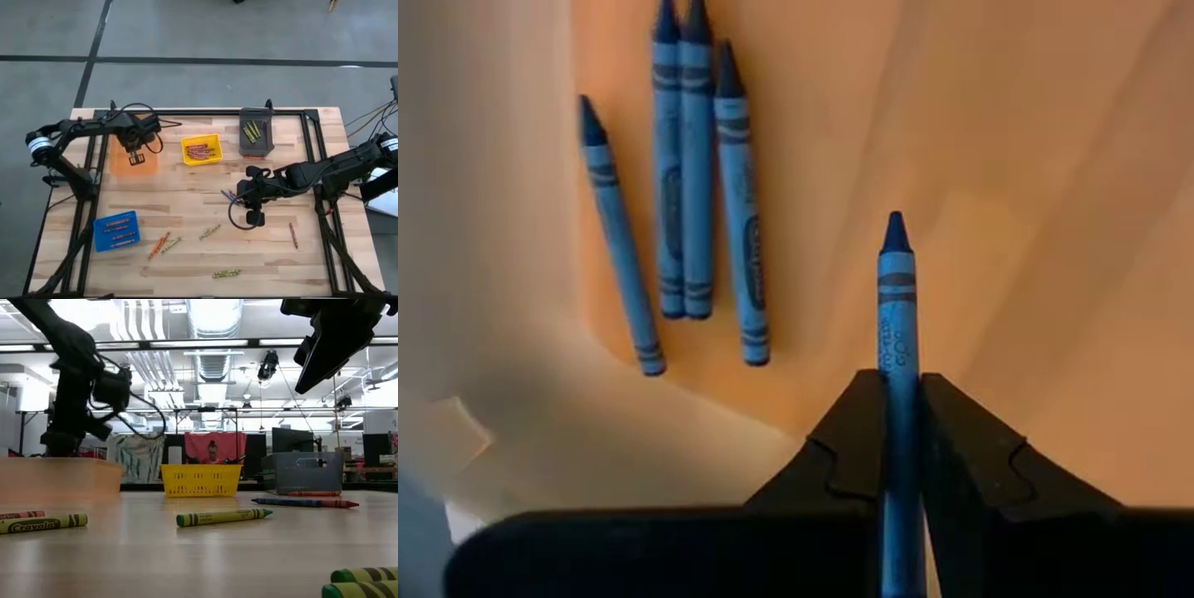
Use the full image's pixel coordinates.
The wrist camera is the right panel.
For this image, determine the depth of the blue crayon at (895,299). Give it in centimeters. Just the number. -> 10
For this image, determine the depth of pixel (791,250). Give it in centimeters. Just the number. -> 16
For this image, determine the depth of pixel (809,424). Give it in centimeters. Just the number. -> 18
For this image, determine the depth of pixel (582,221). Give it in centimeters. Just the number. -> 18
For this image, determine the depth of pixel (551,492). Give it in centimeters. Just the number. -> 17
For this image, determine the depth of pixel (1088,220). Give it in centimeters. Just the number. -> 12
